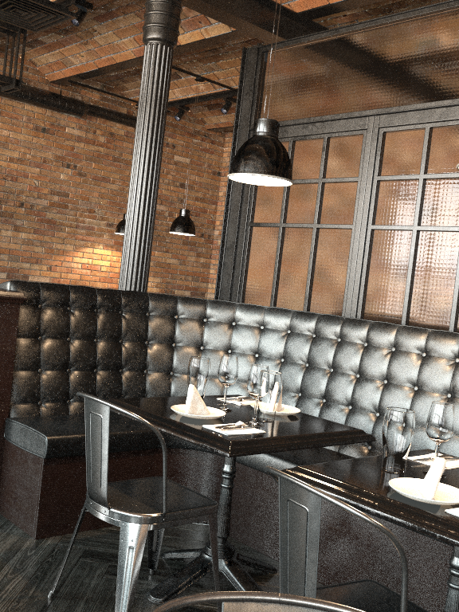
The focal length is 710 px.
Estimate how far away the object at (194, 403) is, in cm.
296.3
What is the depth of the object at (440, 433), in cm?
238.8
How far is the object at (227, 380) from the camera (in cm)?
314.6
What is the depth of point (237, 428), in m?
2.756
